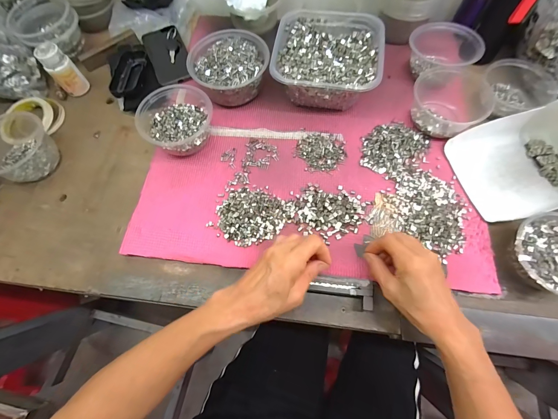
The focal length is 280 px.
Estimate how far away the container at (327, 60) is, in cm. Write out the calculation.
Opposite edges: (270, 60), (384, 60)
Physical span ≈ 19.9 cm
Span in the image = 384 - 270 = 114 px
Distance from the camera = focal length × physical span / span in the image = 280 × 19.9 / 114 = 48.9 cm
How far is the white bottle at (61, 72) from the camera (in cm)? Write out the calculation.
Opposite edges: (39, 44), (84, 94)
Physical span ≈ 12.3 cm
Span in the image = √((84 - 39)² + (94 - 44)²) = 67 px
Distance from the camera = focal length × physical span / span in the image = 280 × 12.3 / 67 = 51.4 cm
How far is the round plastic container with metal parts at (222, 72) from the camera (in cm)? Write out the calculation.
Opposite edges: (186, 62), (269, 62)
Physical span ≈ 14.7 cm
Span in the image = 269 - 186 = 83 px
Distance from the camera = focal length × physical span / span in the image = 280 × 14.7 / 83 = 49.6 cm
